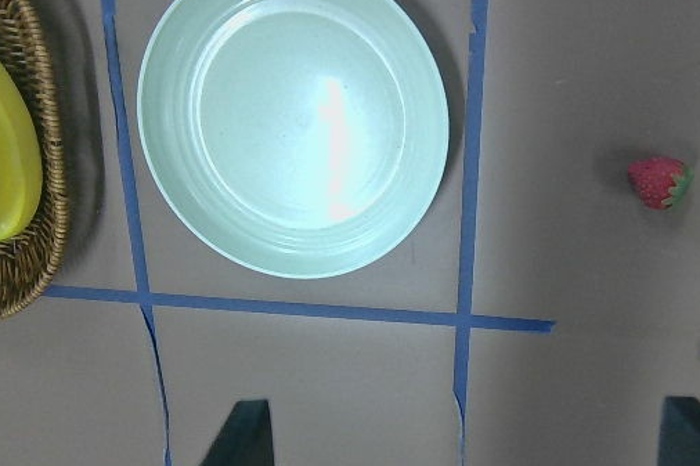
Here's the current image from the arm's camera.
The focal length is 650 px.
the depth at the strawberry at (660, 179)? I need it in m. 0.374 metres
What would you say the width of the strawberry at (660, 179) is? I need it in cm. 3.2 centimetres
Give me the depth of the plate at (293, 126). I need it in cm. 41.3 centimetres
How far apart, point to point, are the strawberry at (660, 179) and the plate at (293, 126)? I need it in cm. 22.6 centimetres
